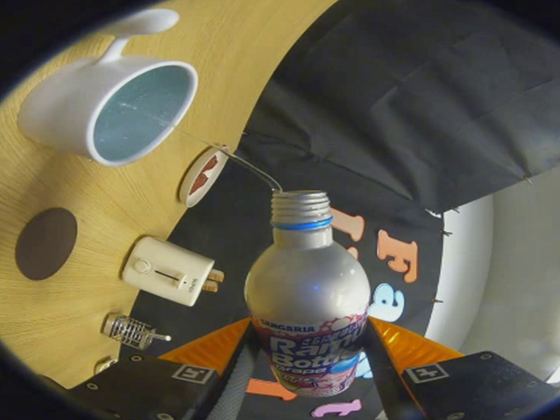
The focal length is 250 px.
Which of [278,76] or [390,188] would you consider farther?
[390,188]

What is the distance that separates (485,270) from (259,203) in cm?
171.2

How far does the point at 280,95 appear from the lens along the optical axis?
771 mm

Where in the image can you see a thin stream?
(238, 159)

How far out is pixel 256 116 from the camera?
2.881 feet

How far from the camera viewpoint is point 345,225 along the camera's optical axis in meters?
1.025

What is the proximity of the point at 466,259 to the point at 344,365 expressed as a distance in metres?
1.697

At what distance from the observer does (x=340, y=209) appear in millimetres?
1048

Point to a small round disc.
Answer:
[203, 174]

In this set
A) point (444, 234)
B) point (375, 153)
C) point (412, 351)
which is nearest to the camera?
point (412, 351)

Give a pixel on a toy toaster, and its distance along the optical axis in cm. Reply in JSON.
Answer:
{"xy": [169, 272], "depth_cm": 44.0}

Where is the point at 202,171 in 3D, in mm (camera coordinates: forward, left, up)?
(571, 187, 108)

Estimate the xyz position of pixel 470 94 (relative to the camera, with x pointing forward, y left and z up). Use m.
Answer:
(0.526, -0.578, 0.446)

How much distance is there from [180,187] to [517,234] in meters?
2.013

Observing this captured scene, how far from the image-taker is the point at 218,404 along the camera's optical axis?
0.059 m

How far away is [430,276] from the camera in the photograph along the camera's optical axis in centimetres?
105.1

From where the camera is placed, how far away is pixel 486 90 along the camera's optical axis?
0.478 m

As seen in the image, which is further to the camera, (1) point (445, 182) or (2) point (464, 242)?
(2) point (464, 242)

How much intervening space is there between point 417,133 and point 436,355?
2.939ft

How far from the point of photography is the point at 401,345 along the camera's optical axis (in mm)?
89
